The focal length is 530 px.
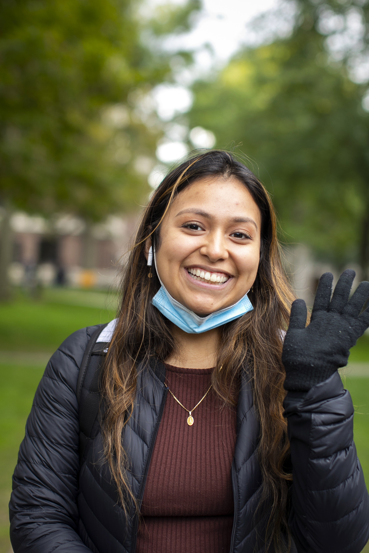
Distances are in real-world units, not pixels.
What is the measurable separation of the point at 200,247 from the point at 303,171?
15.0 m

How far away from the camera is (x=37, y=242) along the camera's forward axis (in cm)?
4939

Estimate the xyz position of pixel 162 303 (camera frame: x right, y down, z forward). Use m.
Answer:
(-0.08, 0.10, 1.92)

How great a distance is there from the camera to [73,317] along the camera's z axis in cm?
1789

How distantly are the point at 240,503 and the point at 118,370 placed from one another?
584mm

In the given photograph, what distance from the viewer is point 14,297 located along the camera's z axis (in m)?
25.8

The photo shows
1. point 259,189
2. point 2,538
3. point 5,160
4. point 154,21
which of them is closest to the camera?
point 259,189

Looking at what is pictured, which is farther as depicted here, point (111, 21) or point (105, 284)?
point (105, 284)

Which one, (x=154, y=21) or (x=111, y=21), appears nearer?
(x=111, y=21)

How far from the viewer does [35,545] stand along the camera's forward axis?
5.16 feet

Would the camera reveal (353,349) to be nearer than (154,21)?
Yes

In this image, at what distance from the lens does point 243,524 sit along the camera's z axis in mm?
1575

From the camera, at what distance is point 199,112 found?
2541 centimetres

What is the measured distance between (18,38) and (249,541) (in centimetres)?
745

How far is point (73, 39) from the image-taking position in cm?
879

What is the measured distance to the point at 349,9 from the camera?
10152 millimetres

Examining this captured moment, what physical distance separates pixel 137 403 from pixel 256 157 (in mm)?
15655

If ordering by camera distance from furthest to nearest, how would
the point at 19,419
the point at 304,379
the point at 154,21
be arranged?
1. the point at 154,21
2. the point at 19,419
3. the point at 304,379

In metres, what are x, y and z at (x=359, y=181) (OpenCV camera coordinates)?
(5.16, -2.80, 15.60)

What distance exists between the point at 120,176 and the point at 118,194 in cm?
166

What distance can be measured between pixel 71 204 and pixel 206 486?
1768cm

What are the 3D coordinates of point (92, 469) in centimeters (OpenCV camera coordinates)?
(-29, 62, 167)

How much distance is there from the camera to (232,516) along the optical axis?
1665 mm
